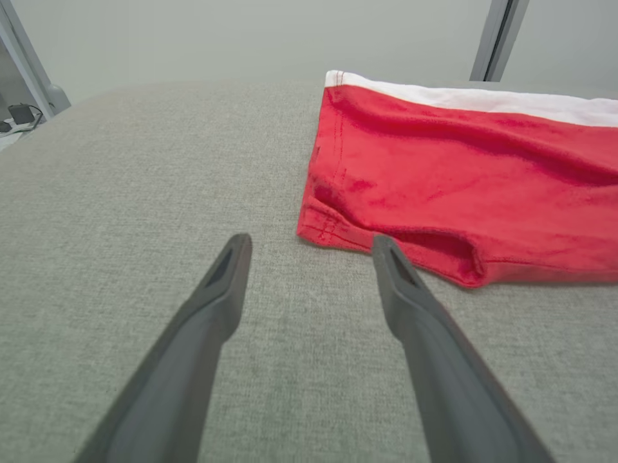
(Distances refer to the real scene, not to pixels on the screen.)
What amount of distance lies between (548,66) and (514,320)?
709mm

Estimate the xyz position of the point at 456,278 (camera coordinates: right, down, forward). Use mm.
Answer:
(74, 24, 156)

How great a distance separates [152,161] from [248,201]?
0.327 ft

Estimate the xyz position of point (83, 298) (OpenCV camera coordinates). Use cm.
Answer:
(-11.6, 3.4, 16.5)

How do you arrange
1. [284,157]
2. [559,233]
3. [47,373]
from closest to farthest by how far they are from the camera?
1. [47,373]
2. [559,233]
3. [284,157]

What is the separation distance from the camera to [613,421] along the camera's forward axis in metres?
0.11

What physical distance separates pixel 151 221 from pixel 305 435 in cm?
15.0

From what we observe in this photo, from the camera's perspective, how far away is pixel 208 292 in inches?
3.13

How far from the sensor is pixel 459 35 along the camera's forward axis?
58.0 centimetres

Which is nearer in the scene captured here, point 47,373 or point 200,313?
point 200,313

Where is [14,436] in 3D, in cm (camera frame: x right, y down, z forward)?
(-11.9, 8.3, 12.6)

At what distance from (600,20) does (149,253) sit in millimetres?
826

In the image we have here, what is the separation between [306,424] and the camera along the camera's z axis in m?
0.12

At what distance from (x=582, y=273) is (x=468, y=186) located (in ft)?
0.25

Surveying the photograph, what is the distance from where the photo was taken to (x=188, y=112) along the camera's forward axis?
0.31m

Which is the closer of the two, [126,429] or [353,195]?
[126,429]

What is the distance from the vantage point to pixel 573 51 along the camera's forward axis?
56.9 centimetres

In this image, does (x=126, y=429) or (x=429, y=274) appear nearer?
(x=126, y=429)

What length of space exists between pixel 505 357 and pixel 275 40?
0.69 metres

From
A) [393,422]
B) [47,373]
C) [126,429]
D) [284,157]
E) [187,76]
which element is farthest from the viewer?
[187,76]

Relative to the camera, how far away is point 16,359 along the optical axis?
147 mm

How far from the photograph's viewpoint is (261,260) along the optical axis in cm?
17.2

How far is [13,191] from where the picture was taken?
0.24 m
